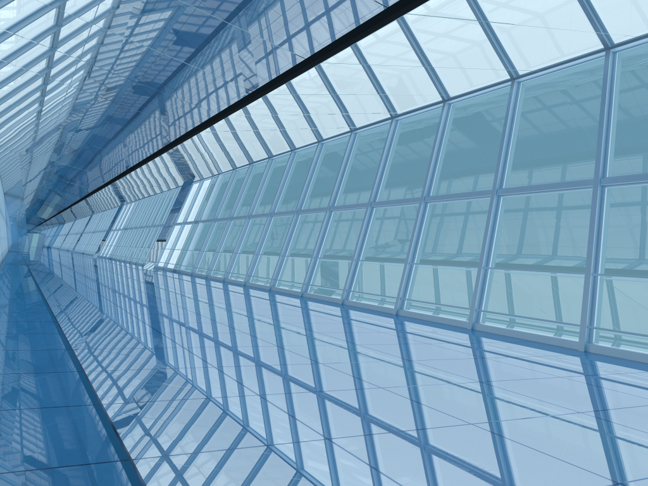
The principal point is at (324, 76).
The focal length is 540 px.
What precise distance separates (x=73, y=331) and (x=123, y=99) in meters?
6.29

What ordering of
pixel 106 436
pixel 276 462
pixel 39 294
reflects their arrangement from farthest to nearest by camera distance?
pixel 39 294 → pixel 106 436 → pixel 276 462

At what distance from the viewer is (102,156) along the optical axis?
1826 cm

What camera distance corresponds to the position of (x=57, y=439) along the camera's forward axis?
258cm

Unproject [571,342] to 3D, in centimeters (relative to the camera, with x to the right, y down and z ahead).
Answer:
(324, 349, 702)

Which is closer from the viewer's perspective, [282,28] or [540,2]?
[540,2]

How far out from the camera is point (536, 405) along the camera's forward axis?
3832 millimetres

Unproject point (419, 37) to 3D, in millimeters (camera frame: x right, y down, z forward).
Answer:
(1238, -499, 6967)

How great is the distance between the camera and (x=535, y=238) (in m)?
51.6

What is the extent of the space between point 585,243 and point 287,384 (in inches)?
2273

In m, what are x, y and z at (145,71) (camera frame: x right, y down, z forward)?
(-3.18, -0.09, 9.56)

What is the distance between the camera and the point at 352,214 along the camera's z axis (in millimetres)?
40243

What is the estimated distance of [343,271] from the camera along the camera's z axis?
3793cm

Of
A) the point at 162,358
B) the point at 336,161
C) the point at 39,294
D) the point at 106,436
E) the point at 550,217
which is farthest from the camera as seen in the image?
the point at 550,217

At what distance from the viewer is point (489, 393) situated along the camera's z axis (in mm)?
4114

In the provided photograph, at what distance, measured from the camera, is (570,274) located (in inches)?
2039

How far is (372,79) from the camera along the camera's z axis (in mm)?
9088

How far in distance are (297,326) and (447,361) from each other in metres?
2.66

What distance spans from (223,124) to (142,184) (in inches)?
662

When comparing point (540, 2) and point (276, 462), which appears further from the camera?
point (540, 2)

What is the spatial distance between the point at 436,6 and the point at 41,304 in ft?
24.1

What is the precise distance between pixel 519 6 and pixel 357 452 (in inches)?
193
